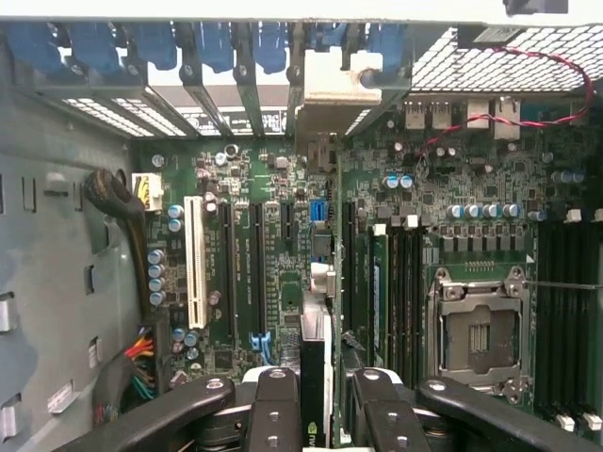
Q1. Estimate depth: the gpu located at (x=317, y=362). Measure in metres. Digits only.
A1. 0.120

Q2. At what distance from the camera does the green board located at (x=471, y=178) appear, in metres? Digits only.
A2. 0.259

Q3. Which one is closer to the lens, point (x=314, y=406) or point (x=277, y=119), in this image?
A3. point (x=314, y=406)

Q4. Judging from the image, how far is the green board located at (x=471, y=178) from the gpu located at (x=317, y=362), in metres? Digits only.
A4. 0.196

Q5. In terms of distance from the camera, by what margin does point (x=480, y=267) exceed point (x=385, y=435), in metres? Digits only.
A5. 0.187

